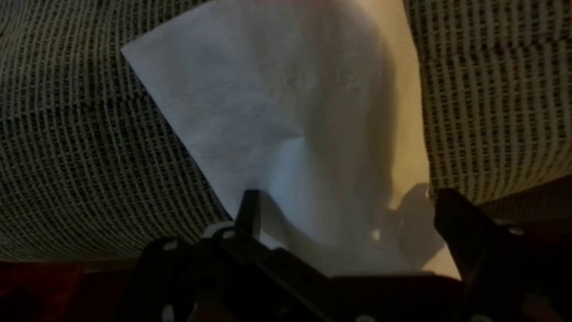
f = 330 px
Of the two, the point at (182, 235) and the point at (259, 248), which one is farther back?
The point at (182, 235)
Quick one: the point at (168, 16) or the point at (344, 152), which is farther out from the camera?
The point at (168, 16)
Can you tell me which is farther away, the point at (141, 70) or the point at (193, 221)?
The point at (193, 221)
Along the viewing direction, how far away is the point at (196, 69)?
0.147 m
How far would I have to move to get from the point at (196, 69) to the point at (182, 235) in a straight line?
0.108 m
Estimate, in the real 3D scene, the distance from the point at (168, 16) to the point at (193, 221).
0.115 m
